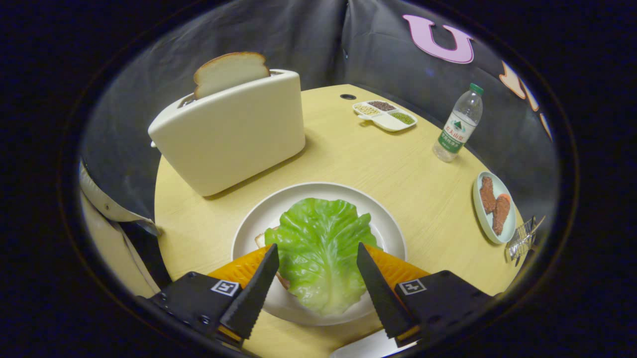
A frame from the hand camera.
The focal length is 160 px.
Looking at the point at x=190, y=156 and the point at x=325, y=274, the camera sits closer to the point at x=325, y=274.
Looking at the point at x=372, y=247 and the point at x=312, y=186, the camera sits closer to the point at x=372, y=247.
Looking at the point at x=258, y=170 and the point at x=423, y=249, the camera sits closer to the point at x=423, y=249.
The point at x=279, y=110 lies at roughly 182 mm from the camera.
